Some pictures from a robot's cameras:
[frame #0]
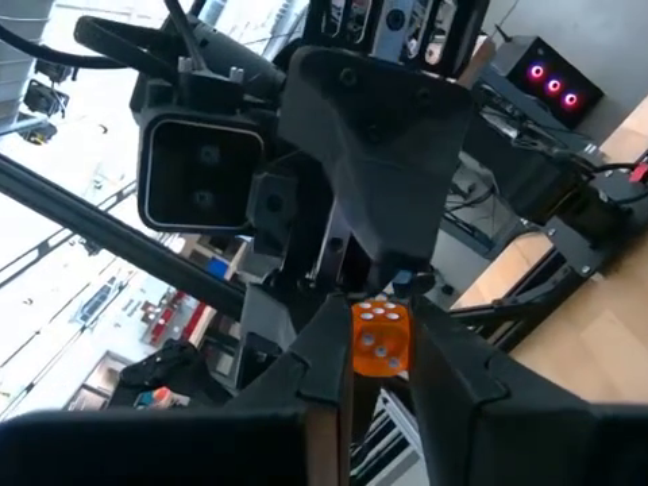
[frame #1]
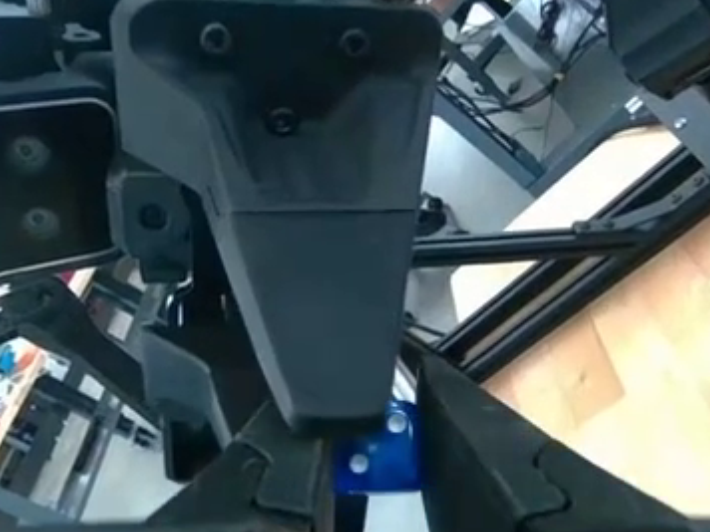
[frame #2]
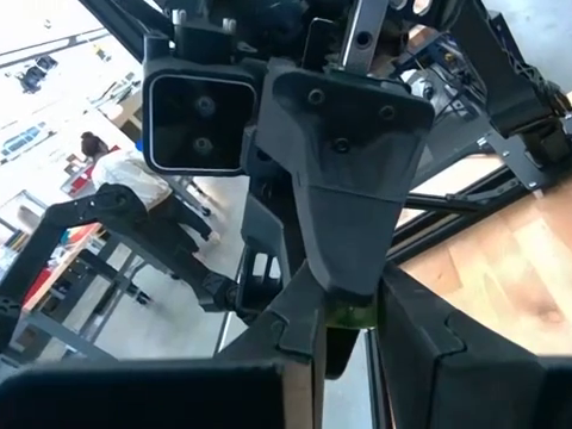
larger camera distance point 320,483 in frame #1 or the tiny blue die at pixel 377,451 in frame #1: The tiny blue die at pixel 377,451 in frame #1.
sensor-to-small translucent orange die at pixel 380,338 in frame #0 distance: 98 mm.
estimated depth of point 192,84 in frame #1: 118 mm.
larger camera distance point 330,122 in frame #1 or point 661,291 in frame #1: Point 661,291 in frame #1.
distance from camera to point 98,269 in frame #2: 3762 mm.
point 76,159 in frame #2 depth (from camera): 4760 mm.
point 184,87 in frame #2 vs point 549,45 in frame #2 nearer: Point 184,87 in frame #2.
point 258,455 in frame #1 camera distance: 70 mm.
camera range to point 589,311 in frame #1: 584 mm.
